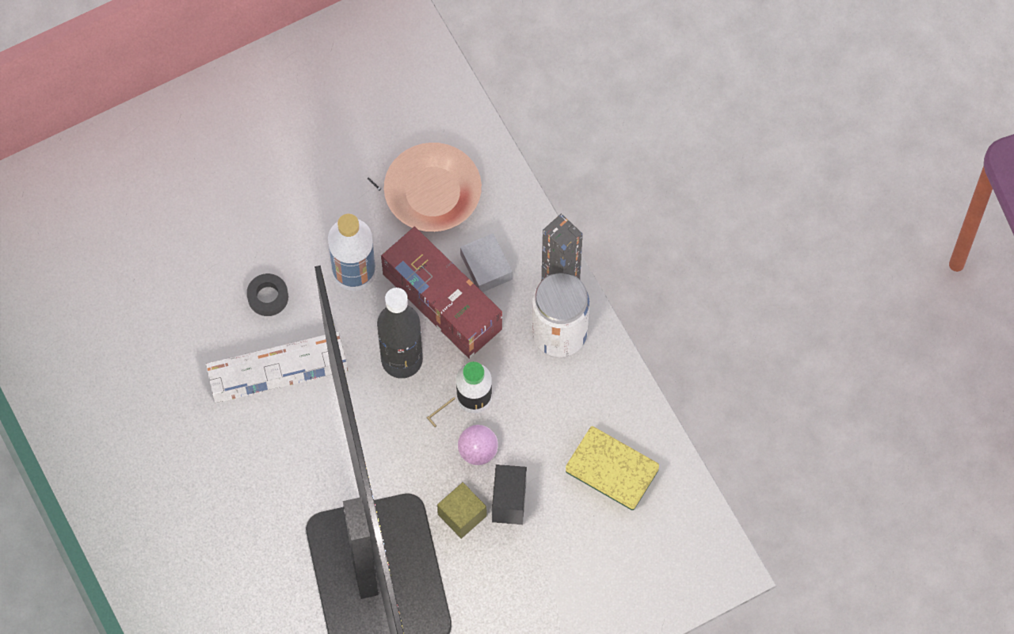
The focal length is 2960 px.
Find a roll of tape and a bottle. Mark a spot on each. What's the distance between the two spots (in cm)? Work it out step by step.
Roll of tape: pixel (265, 283), depth ~ 427.3 cm
Bottle: pixel (352, 253), depth ~ 416.9 cm
Offset in the image plane ~ 13.6 cm
Depth offset = 427.3 - 416.9 = 10.4 cm
Total distance = sqrt(offset in the image plane**2 + depth offset**2) = sqrt(13.6**2 + 10.4**2) = 17.1 cm
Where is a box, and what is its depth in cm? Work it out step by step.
Position in the image: (561, 248)
Edge pixels: (542, 247), (581, 248)
Size in the image = sqrt((581 - 542)**2 + (248 - 247)**2) = 39 px
Physical size ~ 5.6 cm
Depth = focal length * physical size / size in the image = 2960 * 5.6 / 39 = 425.0 cm
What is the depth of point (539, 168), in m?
5.39
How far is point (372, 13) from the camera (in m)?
4.45
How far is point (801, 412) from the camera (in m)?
5.21
